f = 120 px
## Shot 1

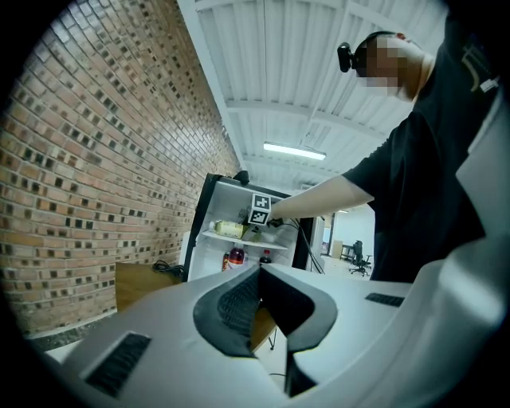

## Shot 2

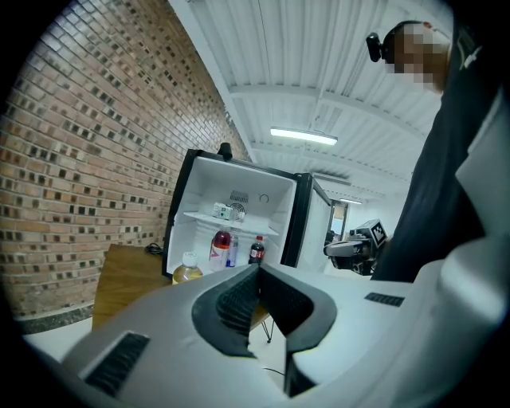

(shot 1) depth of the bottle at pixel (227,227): 0.48 meters
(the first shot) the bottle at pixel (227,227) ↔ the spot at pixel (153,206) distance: 0.88 meters
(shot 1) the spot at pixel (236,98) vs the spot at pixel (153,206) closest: the spot at pixel (153,206)
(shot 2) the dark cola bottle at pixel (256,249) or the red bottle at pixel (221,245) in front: the red bottle
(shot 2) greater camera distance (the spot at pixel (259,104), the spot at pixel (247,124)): the spot at pixel (247,124)
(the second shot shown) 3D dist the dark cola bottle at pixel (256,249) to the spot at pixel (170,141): 1.19 meters
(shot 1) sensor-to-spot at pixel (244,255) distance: 0.51 meters
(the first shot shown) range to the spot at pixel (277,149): 2.16 meters
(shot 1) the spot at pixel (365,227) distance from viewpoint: 4.09 meters
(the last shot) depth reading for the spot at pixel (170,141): 0.91 meters
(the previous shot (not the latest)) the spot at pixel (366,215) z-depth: 4.16 meters
